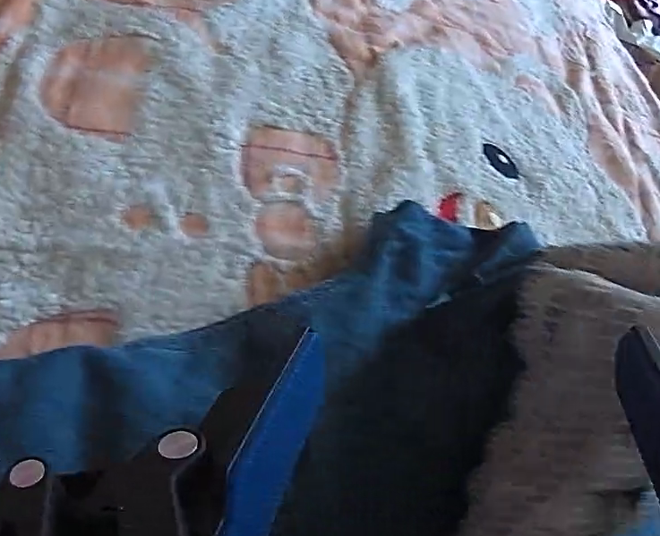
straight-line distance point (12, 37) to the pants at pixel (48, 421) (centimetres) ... 15.5
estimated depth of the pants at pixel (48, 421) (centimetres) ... 12.4
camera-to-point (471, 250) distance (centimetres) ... 24.2
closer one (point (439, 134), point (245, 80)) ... point (245, 80)
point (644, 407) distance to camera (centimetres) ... 8.8
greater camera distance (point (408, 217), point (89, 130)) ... point (408, 217)
